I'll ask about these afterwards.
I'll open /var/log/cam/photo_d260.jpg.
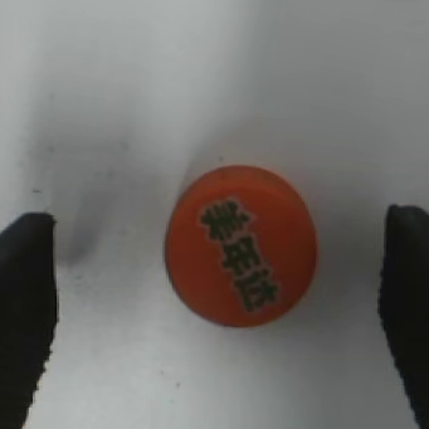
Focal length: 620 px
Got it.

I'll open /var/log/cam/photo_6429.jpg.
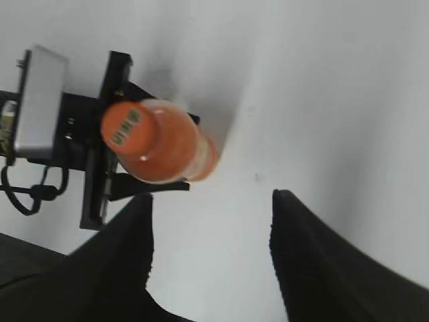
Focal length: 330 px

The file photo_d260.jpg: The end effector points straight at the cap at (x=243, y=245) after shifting 4 mm right and 9 mm up.
